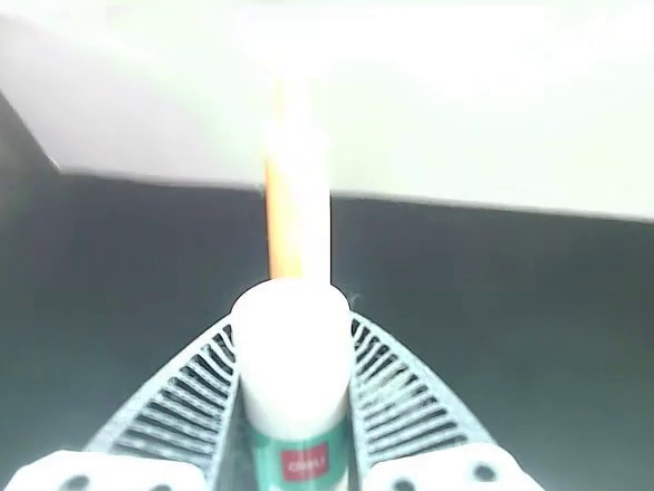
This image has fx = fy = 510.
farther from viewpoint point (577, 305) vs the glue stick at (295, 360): Point (577, 305).
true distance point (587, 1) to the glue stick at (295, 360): 37cm.
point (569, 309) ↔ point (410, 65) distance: 24cm.
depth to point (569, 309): 43cm.
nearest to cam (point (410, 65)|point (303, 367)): Point (303, 367).
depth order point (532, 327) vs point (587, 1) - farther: Point (532, 327).
